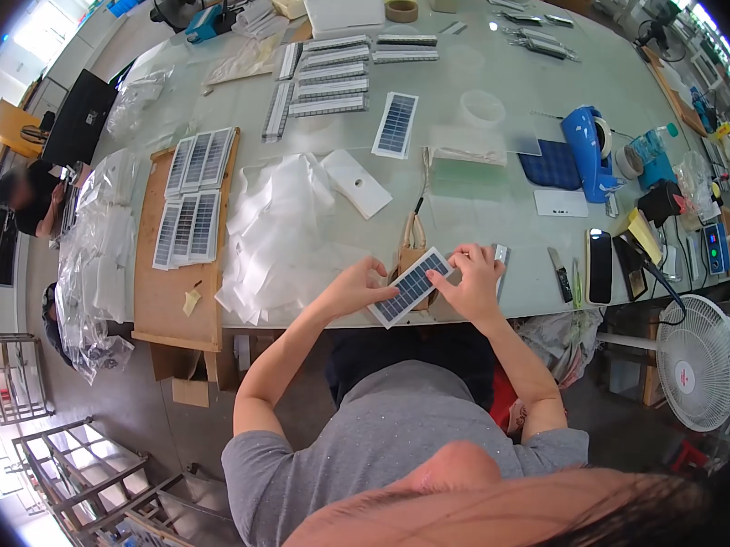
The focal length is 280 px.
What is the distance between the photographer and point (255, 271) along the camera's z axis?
46.4 centimetres

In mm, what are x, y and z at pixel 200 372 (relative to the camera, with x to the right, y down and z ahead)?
(-750, 449, 1069)

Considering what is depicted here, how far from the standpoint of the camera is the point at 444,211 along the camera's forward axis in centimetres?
50.2

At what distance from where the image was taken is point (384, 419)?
0.292 m

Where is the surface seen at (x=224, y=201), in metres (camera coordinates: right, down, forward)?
(-0.293, -0.151, 0.522)

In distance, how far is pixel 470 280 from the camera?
40.2 cm

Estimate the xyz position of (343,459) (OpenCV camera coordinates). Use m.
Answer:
(-0.021, 0.184, 0.234)

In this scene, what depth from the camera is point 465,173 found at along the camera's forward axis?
499 millimetres

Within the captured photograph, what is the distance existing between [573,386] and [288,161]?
1.702m

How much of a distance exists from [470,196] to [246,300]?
453 millimetres

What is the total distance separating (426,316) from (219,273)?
1.323ft

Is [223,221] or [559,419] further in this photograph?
[223,221]

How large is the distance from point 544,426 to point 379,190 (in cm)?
48.5

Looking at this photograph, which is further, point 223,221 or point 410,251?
point 223,221

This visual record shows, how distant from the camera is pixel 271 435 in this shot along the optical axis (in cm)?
28.1

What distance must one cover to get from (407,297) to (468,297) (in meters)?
0.101

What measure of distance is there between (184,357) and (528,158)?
1.439 metres

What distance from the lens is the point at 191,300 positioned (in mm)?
505

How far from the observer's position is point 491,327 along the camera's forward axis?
385 mm

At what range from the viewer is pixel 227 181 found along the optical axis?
0.524 metres
